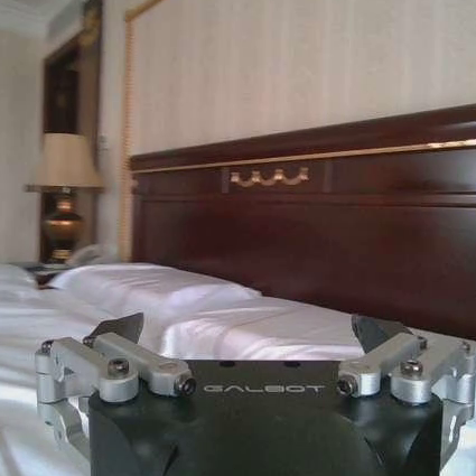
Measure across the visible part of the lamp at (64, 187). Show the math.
Real size ~ 59.3 cm
Opposite edges: (49, 239), (80, 136)
Apparent size = sqrt((80 - 49)**2 + (239 - 136)**2) = 108 px
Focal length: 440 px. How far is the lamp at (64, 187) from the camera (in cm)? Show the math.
Depth = focal length * real size / apparent size = 440 * 59.3 / 108 = 241.6 cm
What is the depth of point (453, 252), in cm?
100.6
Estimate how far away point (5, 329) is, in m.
0.823
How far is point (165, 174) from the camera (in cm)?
195.3
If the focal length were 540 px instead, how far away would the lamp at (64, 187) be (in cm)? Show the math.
Depth = focal length * real size / apparent size = 540 * 59.3 / 108 = 296.5 cm
